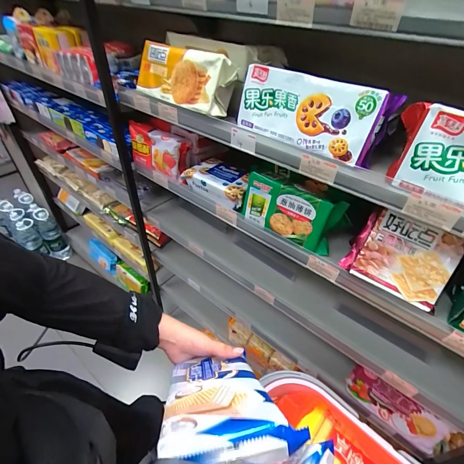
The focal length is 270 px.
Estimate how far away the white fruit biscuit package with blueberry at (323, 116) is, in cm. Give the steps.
Opposite edges: (243, 86), (389, 118)
Real size: about 22.0 cm
Size in pixels = sqrt((389 - 243)^2 + (118 - 86)^2) = 149 px
Depth = focal length * real size / size in pixels = 270 * 22.0 / 149 = 39.9 cm
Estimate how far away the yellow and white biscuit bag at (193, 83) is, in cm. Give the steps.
Opposite edges: (139, 69), (233, 88)
Real size: about 17.7 cm
Size in pixels = sqrt((233 - 139)^2 + (88 - 69)^2) = 96 px
Depth = focal length * real size / size in pixels = 270 * 17.7 / 96 = 49.8 cm
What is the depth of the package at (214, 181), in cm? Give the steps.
Opposite edges: (183, 171), (242, 203)
Real size: about 14.8 cm
Size in pixels = sqrt((242 - 183)^2 + (203 - 171)^2) = 67 px
Depth = focal length * real size / size in pixels = 270 * 14.8 / 67 = 59.6 cm
